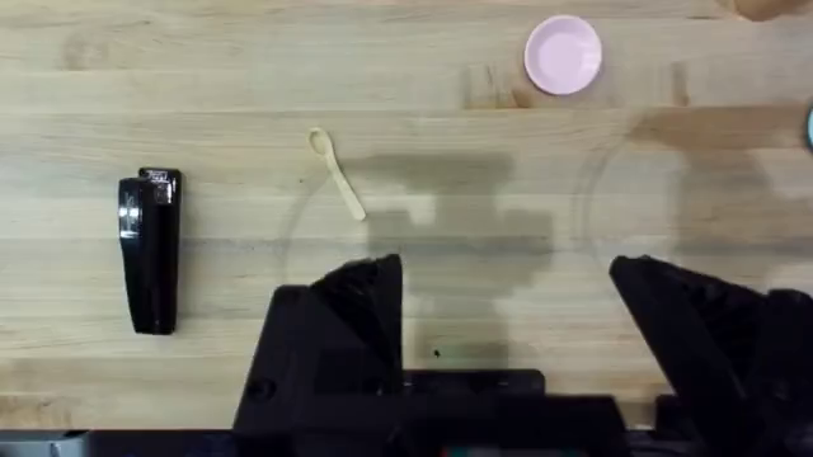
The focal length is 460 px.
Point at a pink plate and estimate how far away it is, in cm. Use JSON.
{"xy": [563, 48], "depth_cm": 48.1}
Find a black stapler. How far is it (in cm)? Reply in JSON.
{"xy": [150, 191], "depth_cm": 46.4}
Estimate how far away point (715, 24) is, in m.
0.480
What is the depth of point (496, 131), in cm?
49.5
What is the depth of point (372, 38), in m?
0.489
